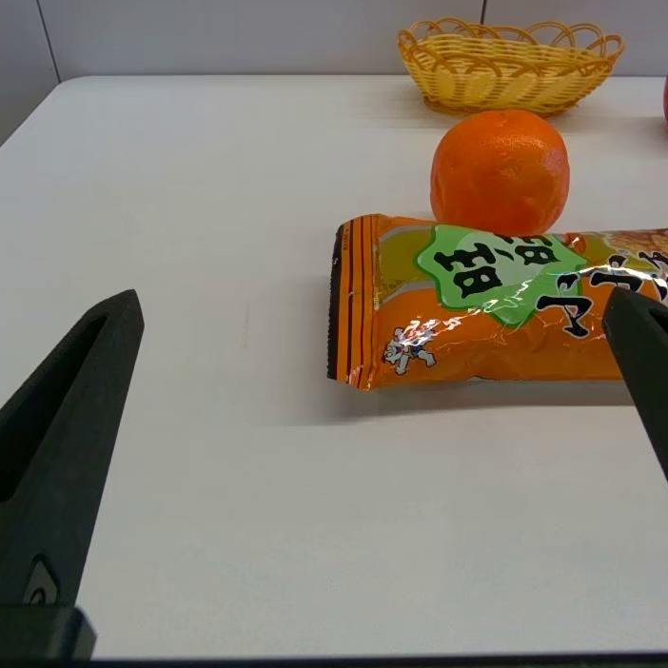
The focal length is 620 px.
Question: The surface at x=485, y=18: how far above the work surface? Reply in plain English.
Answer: Its height is 5.1 cm.

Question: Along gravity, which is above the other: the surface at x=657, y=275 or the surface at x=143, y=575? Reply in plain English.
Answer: It's the surface at x=657, y=275.

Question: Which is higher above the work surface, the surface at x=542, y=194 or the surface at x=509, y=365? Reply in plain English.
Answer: The surface at x=542, y=194 is higher.

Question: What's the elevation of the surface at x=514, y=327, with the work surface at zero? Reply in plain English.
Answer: Its height is 3.7 cm.

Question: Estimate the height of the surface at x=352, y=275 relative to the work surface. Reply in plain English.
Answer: Its height is 3.0 cm.

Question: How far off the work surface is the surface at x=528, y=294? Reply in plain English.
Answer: It's 4.5 cm up.

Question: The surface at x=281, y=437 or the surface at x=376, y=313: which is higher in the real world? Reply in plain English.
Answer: The surface at x=376, y=313 is higher.

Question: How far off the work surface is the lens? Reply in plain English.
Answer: It's 20.1 cm up.

